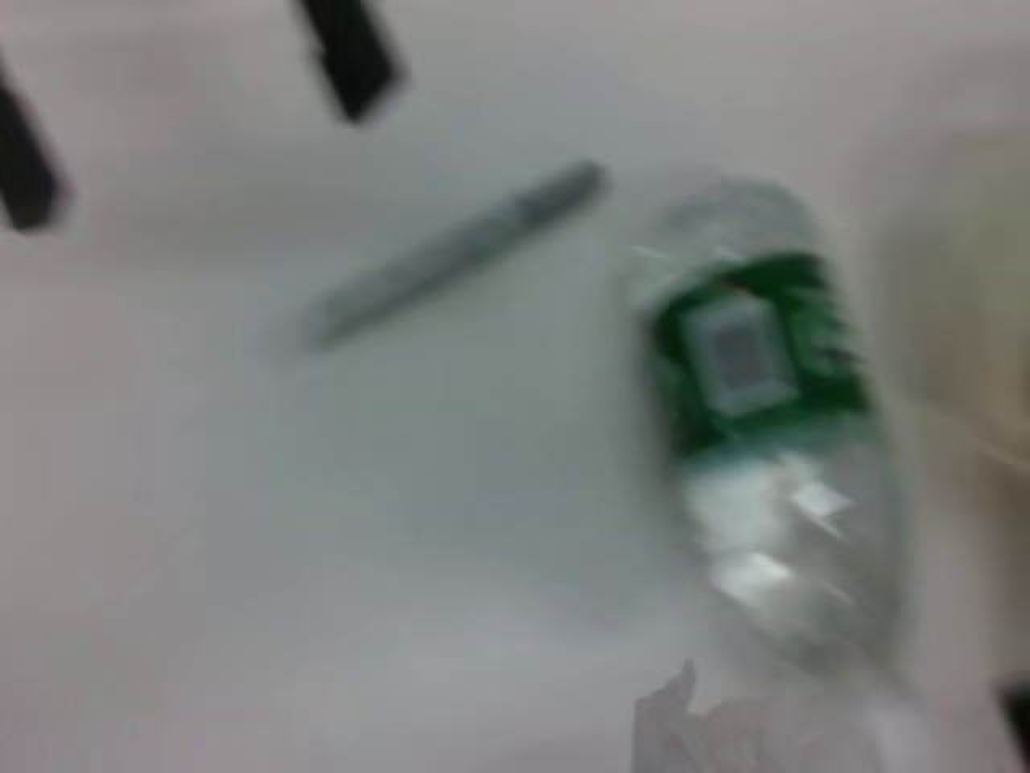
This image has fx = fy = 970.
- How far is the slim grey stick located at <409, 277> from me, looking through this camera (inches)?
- About 12.8 inches.
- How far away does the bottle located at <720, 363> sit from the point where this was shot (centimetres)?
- About 28.3 centimetres.
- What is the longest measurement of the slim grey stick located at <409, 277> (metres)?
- About 0.120 metres.
